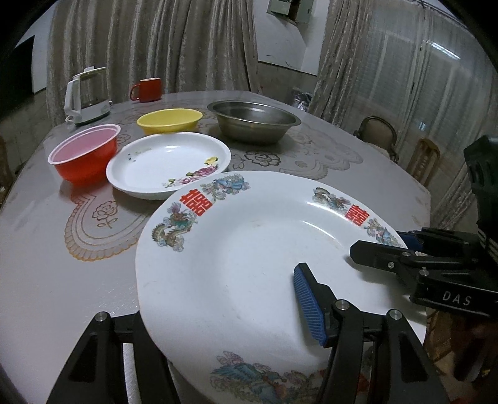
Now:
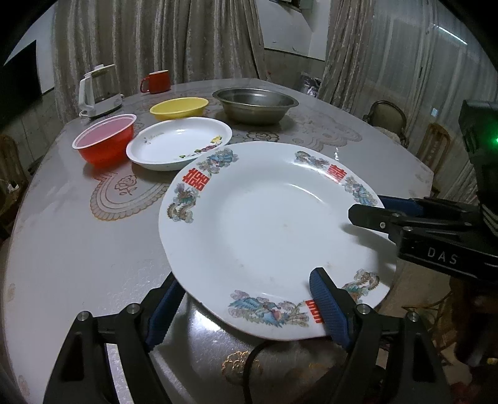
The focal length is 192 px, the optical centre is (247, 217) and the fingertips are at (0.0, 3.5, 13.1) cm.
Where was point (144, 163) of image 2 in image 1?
[125, 190]
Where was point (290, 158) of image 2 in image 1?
[308, 195]
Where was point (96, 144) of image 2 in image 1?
[74, 160]
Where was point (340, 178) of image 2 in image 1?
[362, 220]
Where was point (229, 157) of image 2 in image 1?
[239, 184]
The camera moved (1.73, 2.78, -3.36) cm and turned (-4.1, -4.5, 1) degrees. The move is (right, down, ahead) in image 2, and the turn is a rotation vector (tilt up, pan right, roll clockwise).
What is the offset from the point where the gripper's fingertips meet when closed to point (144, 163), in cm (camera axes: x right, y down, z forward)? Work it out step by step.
Match in image 1: (125, 190)
Lens distortion: too large to triangulate
Estimated depth ~ 19.0 cm
Right of the camera ~ -11.8 cm
Down from the camera ~ -6.2 cm
From the fingertips = (right, down, depth) - fingertips = (-11.8, -6.2, 19.0) - (0.0, 3.5, 13.1) = (-11.8, -9.7, 5.9) cm
Between the fingers? no
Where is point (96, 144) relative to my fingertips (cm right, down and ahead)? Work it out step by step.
Match in image 1: (74, 160)
Lens distortion: too large to triangulate
Estimated depth ~ 18.3 cm
Right of the camera ~ -20.2 cm
Down from the camera ~ -9.8 cm
From the fingertips = (right, down, depth) - fingertips = (-20.2, -9.8, 18.3) - (0.0, 3.5, 13.1) = (-20.2, -13.3, 5.2) cm
Between the fingers? no
